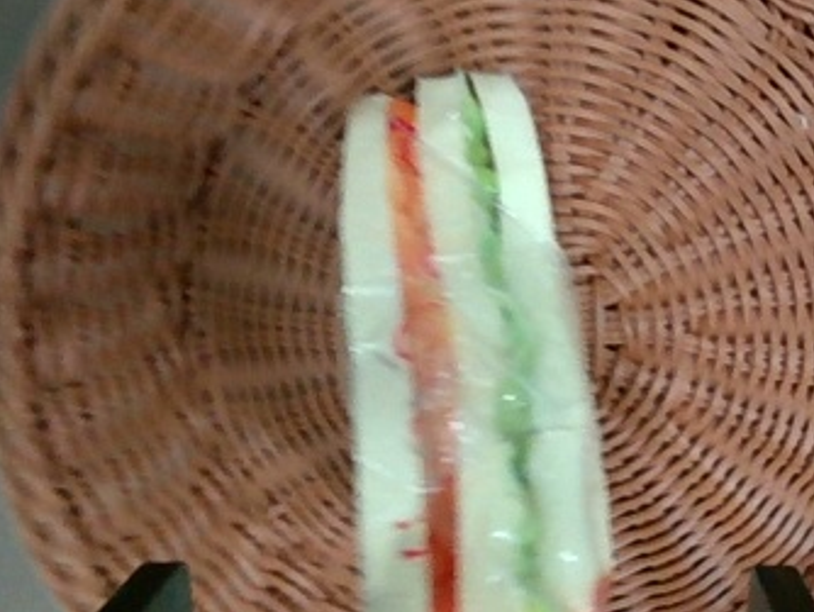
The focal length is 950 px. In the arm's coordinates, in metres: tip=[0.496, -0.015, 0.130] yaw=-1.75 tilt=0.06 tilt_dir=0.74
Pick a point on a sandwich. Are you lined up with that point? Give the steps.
Sandwich: at (471, 396)
Going straight down, the gripper lands at: (483, 554)
Error right in the picture ≈ -0.004 m
Error up in the picture ≈ 0.024 m
Picture right, in the arm's axes = (cos(yaw), sin(yaw)) = (cos(-1.75), sin(-1.75)) = (-0.178, -0.984)
Picture up, in the arm's axes = (-sin(yaw), cos(yaw)) = (0.984, -0.178)
Move = error right * picture right + error up * picture up = -0.004 * (-0.178, -0.984) + 0.024 * (0.984, -0.178) = (0.024, 0.000) m
Goal = tip + move = (0.496, -0.015) + (0.024, 0.000) = (0.520, -0.015) m
Distance to move = sqrt(0.024^2 + 0.000^2) = 0.024 m
Lined up (within 0.02 m)? 0.024 >= 0.02, so no
